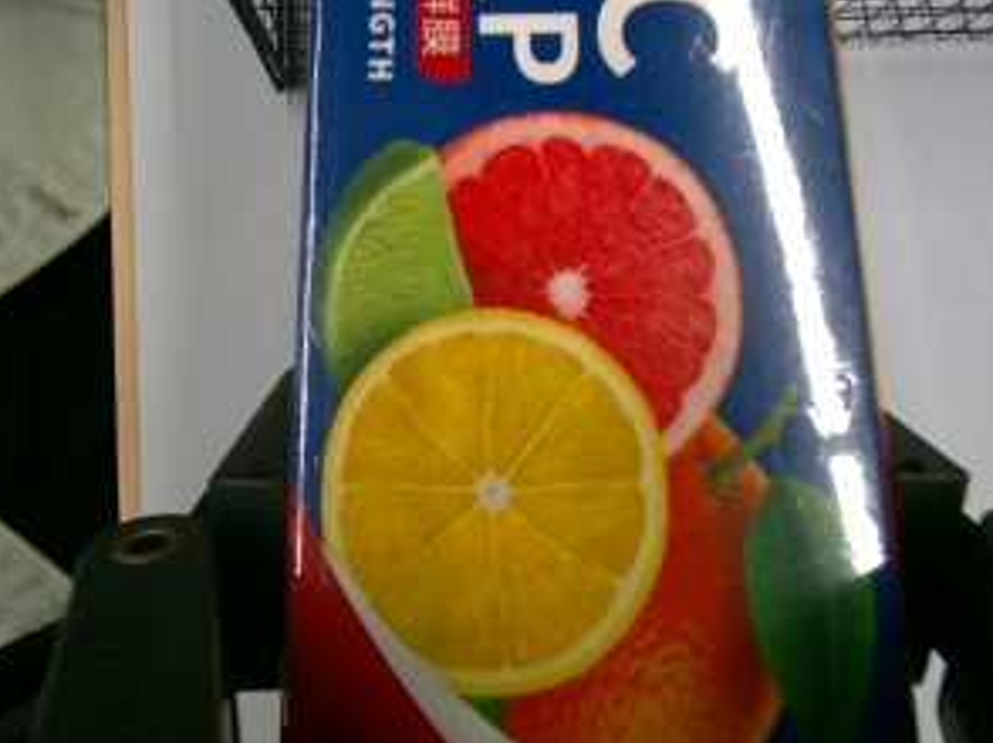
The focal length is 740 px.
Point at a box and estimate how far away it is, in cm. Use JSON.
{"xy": [592, 552], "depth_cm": 7.0}
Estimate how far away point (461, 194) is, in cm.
7.7
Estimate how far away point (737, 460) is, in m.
0.071
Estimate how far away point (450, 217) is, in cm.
7.7
